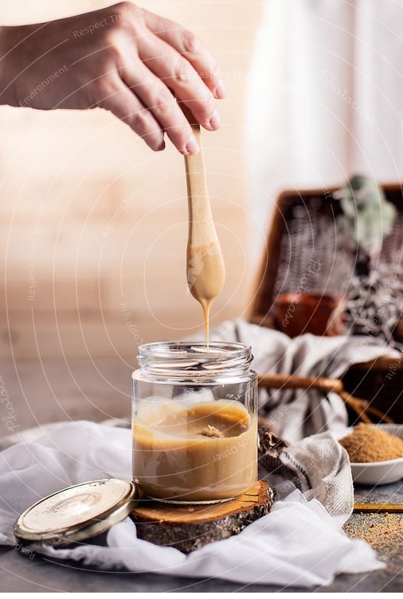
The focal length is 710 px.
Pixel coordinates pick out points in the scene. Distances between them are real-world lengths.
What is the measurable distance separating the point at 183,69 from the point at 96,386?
0.62m

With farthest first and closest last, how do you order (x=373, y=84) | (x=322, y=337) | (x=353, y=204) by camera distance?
(x=373, y=84) → (x=353, y=204) → (x=322, y=337)

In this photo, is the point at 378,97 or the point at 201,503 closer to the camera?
the point at 201,503

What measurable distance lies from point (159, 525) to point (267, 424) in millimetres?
205

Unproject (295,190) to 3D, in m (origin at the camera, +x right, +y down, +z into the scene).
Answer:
(0.18, -0.20, 1.32)

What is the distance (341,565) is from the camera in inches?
17.9

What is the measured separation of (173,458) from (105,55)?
31 cm

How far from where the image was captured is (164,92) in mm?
547

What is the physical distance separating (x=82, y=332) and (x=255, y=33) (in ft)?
2.25

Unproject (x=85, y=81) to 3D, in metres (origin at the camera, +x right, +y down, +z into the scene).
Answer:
(-0.10, -0.18, 0.58)

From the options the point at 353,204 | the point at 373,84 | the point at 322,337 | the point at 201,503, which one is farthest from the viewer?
the point at 373,84

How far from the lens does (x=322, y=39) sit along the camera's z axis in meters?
1.41

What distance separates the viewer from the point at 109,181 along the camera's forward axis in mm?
1525

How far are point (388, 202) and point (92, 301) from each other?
0.60 m

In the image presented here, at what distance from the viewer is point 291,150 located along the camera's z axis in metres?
1.48

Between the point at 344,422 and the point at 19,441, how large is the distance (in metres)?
0.33

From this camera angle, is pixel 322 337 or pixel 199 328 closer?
pixel 322 337

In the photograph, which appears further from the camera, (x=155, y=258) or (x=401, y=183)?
(x=155, y=258)

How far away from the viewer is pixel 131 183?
1.49m

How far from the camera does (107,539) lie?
469 millimetres

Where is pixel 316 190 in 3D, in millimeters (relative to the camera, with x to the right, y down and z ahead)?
(207, -196, 1274)

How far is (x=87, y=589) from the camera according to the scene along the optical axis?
44cm

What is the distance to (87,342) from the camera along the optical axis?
1.42 metres
